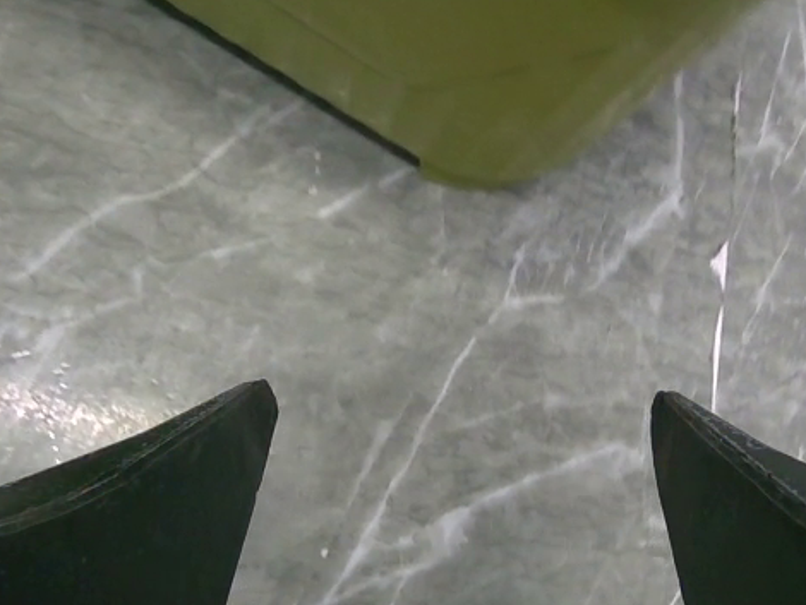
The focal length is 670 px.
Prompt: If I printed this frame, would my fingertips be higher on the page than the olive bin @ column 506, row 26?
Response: no

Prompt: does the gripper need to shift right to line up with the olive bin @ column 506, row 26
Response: yes

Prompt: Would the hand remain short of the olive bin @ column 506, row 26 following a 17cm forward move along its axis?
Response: no

